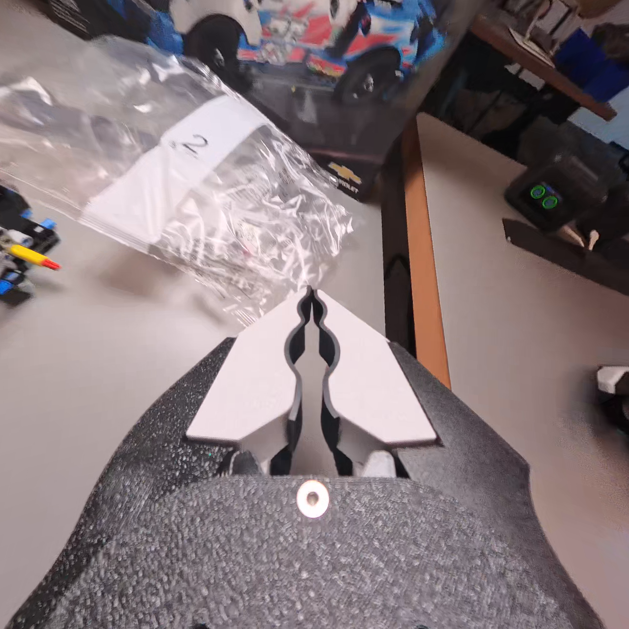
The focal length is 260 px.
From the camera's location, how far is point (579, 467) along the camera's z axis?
188 millimetres

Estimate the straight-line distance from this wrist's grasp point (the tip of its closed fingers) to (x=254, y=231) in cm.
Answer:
10.4

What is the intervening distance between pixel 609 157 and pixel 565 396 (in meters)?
4.490

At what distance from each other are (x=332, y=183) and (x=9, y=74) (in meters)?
0.314

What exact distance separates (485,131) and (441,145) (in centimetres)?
174.7

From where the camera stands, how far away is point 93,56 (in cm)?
19.9

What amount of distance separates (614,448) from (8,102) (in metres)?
0.478

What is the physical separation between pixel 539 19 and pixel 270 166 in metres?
2.080

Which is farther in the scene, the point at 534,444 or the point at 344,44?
the point at 344,44

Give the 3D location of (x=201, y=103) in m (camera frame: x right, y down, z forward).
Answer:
(-0.094, -0.176, 0.221)

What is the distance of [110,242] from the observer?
0.206 meters

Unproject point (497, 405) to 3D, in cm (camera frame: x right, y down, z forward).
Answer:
(12.8, 6.3, 18.5)

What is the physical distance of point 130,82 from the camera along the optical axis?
19.1 centimetres

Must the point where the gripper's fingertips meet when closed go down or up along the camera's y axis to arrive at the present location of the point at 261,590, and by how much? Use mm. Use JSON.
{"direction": "down", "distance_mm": 56}

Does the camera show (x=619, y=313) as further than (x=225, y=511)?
Yes

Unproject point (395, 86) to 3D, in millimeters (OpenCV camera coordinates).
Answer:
(70, -198, 229)

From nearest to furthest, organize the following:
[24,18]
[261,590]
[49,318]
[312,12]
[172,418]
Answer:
1. [261,590]
2. [172,418]
3. [49,318]
4. [312,12]
5. [24,18]

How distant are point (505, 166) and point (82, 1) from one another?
515 millimetres

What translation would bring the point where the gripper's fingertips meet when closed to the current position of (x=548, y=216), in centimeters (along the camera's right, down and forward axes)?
(27.3, -10.0, 15.5)

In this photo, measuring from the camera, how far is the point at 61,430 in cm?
15.2

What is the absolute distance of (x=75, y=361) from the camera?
16.8 centimetres

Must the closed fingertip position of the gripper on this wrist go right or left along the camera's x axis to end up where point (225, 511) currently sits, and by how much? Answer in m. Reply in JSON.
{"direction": "left", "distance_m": 0.016}

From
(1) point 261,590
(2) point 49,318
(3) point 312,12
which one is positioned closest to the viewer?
(1) point 261,590

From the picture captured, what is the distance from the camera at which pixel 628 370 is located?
0.609 feet

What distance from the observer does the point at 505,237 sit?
286mm

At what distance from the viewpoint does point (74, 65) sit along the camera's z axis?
27.3 centimetres

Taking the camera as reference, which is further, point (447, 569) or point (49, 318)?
point (49, 318)
